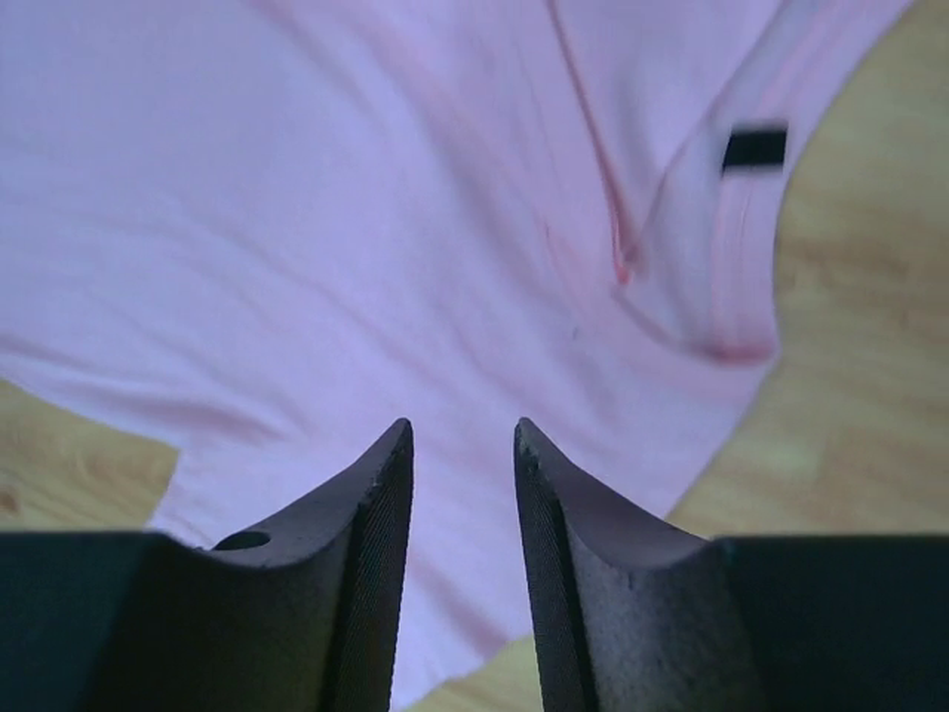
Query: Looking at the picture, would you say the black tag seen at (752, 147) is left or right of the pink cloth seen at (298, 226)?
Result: Right.
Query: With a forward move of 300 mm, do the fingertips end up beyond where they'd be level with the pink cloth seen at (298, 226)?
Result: Yes.
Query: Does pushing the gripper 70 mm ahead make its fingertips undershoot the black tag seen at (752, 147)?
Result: Yes.
